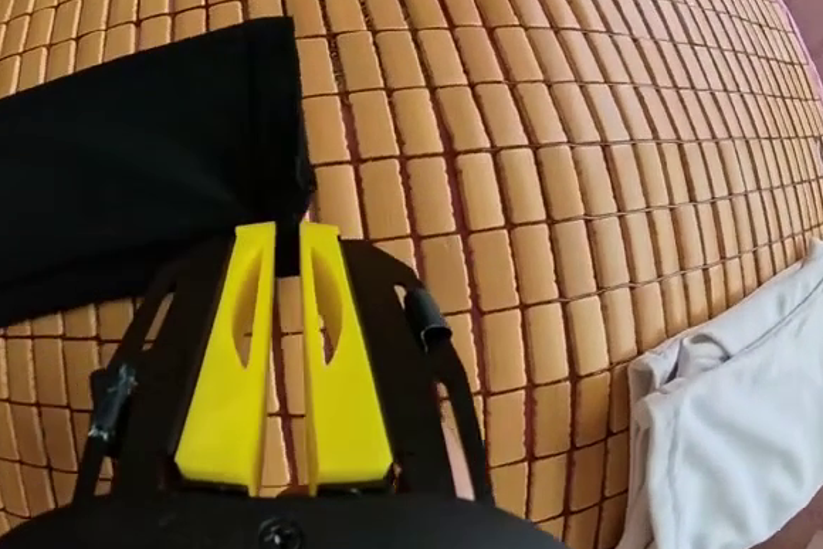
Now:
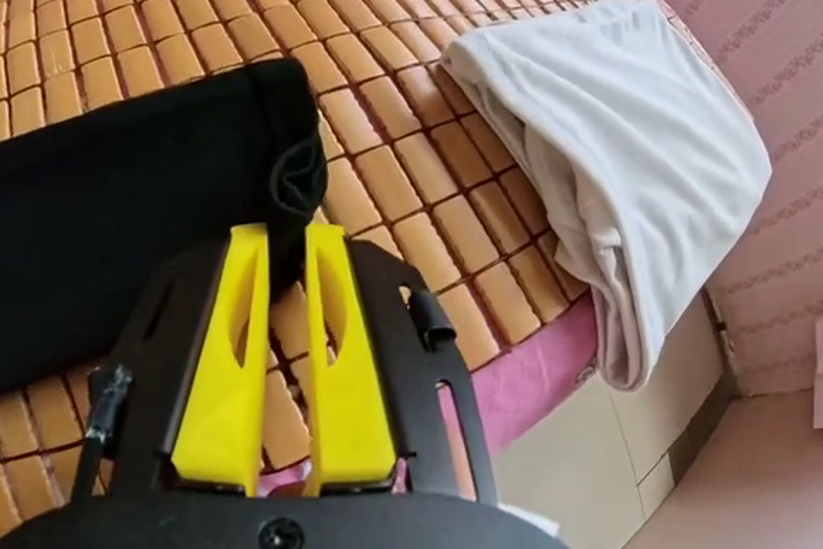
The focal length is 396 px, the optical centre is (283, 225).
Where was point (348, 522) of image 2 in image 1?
on the gripper
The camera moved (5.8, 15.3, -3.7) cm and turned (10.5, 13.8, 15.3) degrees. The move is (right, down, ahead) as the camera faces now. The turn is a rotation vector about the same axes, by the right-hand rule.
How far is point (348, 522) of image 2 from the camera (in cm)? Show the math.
In image 1: it moves with the camera, so can't triangulate
Estimated depth ~ 4.5 cm
